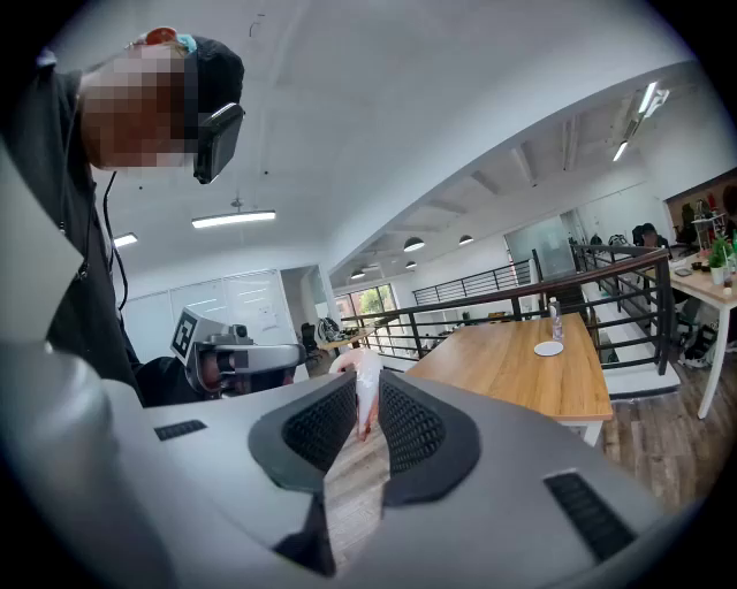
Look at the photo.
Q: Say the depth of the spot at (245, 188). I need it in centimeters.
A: 206.3 centimeters
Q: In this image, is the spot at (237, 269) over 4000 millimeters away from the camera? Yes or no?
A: No
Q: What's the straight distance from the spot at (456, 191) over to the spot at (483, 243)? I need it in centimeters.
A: 234.7 centimeters
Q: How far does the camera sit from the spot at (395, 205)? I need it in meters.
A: 1.721 meters
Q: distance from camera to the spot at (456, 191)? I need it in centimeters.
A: 389.0 centimeters
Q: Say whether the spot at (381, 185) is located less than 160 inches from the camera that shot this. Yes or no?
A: Yes
